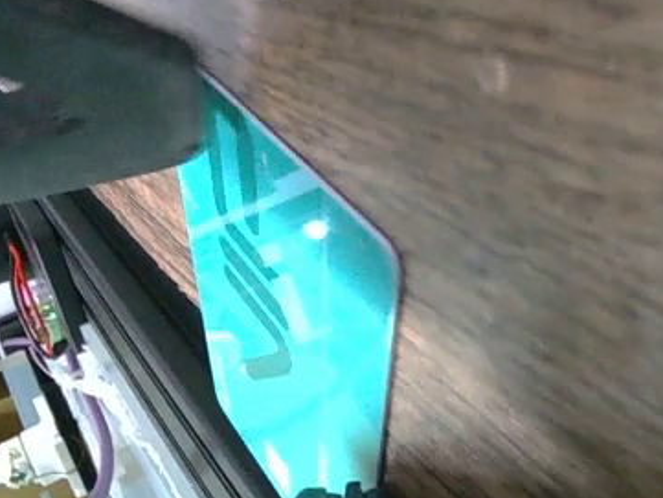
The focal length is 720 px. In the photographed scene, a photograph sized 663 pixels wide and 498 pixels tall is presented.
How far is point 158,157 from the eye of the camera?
8.4 cm

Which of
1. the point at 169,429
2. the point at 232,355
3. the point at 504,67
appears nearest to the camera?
the point at 504,67

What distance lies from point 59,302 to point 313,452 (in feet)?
0.762

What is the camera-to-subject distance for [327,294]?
0.083 m

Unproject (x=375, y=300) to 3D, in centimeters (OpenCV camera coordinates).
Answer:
(0.5, 0.5, 7.4)

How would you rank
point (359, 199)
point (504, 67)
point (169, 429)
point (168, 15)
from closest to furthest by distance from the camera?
point (504, 67) < point (359, 199) < point (168, 15) < point (169, 429)

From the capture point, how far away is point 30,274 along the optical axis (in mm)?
373

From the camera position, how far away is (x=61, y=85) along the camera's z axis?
0.072 metres

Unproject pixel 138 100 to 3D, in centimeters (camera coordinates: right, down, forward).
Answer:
(-2.0, -1.6, 7.6)

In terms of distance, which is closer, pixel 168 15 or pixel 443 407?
pixel 443 407

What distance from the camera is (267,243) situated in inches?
3.70

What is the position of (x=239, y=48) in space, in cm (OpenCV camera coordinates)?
(-1.0, -2.2, 7.9)

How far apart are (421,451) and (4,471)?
1.396 m

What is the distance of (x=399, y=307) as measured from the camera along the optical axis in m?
0.070

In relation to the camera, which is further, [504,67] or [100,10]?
[100,10]

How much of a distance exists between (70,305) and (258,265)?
239mm

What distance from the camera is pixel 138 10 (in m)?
0.104

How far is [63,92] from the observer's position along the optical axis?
7.3 cm

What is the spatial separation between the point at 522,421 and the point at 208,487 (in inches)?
6.00

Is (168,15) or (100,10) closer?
(100,10)

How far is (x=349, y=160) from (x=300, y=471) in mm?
69

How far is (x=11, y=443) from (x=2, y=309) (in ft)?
2.307

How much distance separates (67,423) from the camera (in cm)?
130.8
